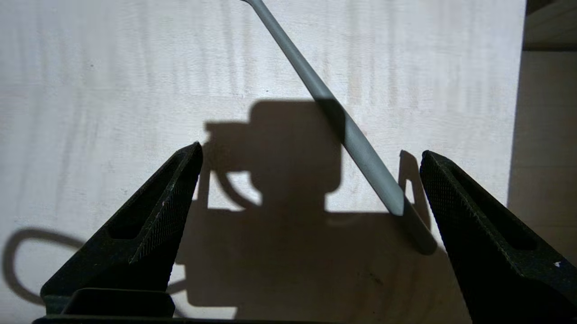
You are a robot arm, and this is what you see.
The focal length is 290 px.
> Where along the depth axis is the spot at pixel (25,134), counting from the camera? Give it in inches.
5.3
> Where along the depth axis is the spot at pixel (212,43), counting from the camera? Give it in inches.
5.5
> Where along the depth axis is the spot at pixel (62,114), counting from the camera? Give it in inches.
5.3
> Where along the depth axis is the spot at pixel (428,308), counting from the camera? Give it in inches.
6.1
> Where along the depth axis is the spot at pixel (254,87), counting from the camera? Give it in inches.
5.6
> Where along the depth axis is the spot at pixel (134,70), counting from the camera? Give it in inches.
5.4
> What depth would a depth sensor at the camera report for the spot at pixel (22,292)? Give it in inches.
5.5
> How far are the spot at pixel (22,292) and the spot at pixel (25,134) from each other? Give it in inches.
3.0
